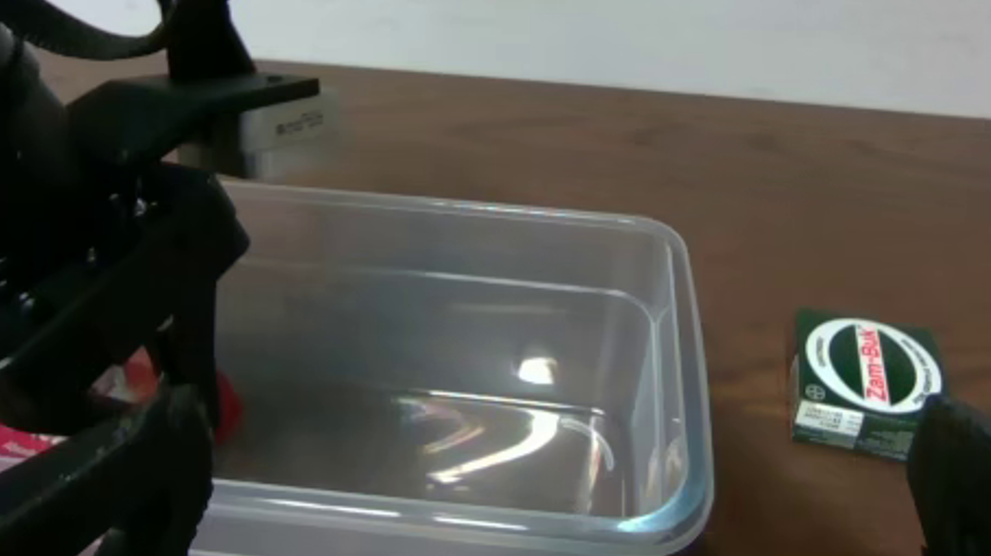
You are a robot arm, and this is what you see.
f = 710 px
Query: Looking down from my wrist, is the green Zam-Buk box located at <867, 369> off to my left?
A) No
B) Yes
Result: A
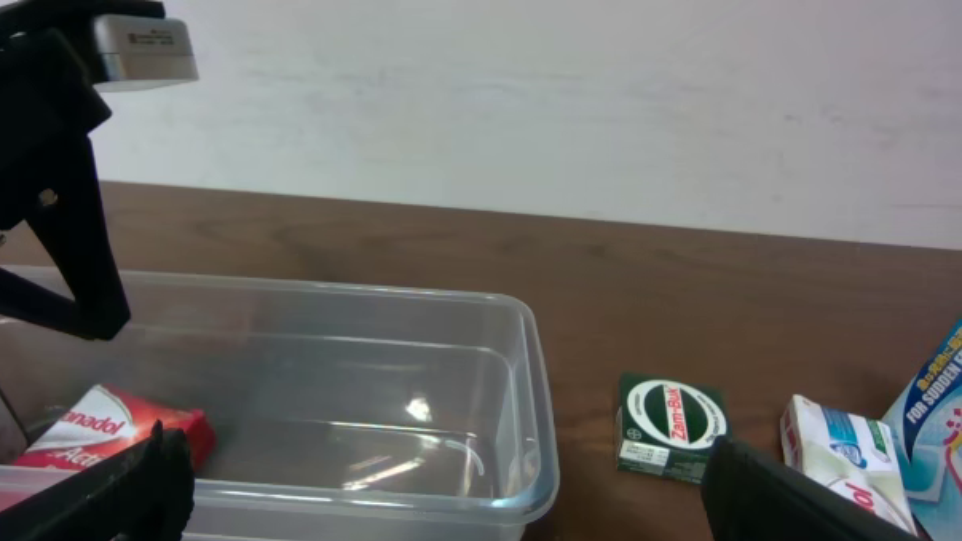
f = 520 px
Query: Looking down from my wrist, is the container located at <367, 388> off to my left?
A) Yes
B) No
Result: A
